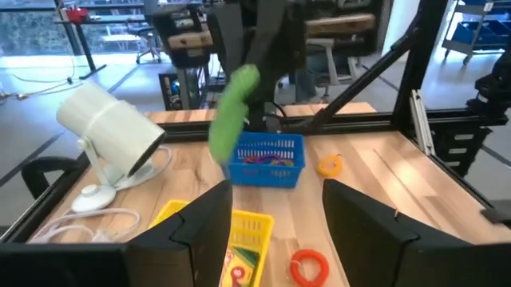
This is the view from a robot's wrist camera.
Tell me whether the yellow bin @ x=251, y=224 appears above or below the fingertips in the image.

Below

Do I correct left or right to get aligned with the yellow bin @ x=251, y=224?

Left

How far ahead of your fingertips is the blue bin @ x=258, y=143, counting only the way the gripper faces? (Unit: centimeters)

41.7 cm

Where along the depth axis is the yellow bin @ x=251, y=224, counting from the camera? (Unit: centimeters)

34.5 cm

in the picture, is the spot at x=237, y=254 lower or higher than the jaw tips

Lower

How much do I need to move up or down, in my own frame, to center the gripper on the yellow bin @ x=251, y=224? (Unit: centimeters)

16.1 cm down

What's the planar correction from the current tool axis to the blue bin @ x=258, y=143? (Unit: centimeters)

0.9 cm left / 12.6 cm down

